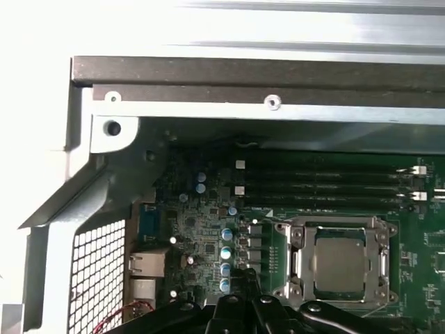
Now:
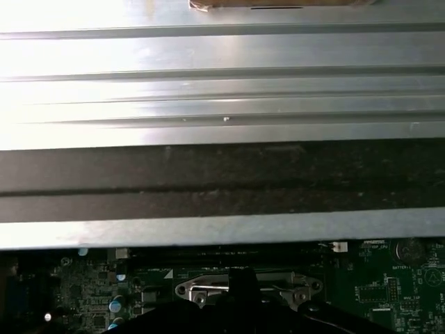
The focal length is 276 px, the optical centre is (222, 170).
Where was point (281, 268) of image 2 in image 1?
[364, 213]
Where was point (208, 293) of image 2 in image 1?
[304, 230]
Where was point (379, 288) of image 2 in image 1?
[444, 235]
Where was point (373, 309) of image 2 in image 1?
[438, 253]
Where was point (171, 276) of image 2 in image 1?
[271, 215]
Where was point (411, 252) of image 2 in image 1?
out of view
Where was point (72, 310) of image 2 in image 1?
[187, 238]
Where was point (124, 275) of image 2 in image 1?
[235, 209]
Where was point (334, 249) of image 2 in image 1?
[415, 198]
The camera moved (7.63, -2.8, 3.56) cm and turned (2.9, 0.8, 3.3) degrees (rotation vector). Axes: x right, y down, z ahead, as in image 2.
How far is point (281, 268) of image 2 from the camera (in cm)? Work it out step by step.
In image 1: (364, 213)
Lens distortion: small
Without the rotation = (364, 213) rotated by (-2.9, -0.8, -3.3) degrees = (363, 219)
Disparity in x = 363 − 281 = 82 px
Pixels from centre = 363 − 222 = 141 px
Depth = (focal length × move right − pixels from centre × move ahead) / disparity = (276 × 7.63 − 141 × 3.56) / 82 = (2105.88 − 501.96) / 82 = 1603.92 / 82 = 19.6 cm
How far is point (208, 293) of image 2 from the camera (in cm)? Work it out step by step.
In image 1: (304, 230)
Lens distortion: small
Without the rotation = (304, 230) rotated by (-2.9, -0.8, -3.3) degrees = (305, 240)
Disparity in x = 305 − 208 = 97 px
Pixels from centre = 305 − 222 = 83 px
Depth = (focal length × move right − pixels from centre × move ahead) / disparity = (276 × 7.63 − 83 × 3.56) / 97 = (2105.88 − 295.48) / 97 = 1810.4 / 97 = 18.7 cm
